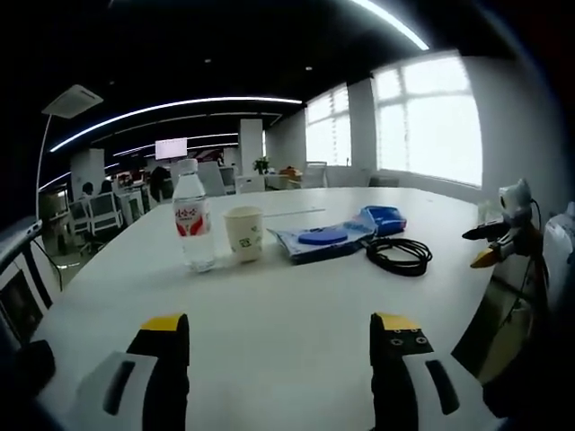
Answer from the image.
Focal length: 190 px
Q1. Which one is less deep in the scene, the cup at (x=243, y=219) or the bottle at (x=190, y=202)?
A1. Between the cup at (x=243, y=219) and the bottle at (x=190, y=202), the one closer to the camera is the bottle.

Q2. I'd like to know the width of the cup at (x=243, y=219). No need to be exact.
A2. For the cup at (x=243, y=219), the width is 0.06 metres.

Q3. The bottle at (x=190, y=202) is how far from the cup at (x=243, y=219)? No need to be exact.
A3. The distance separating the cup at (x=243, y=219) and the bottle at (x=190, y=202) is roughly 0.08 metres.

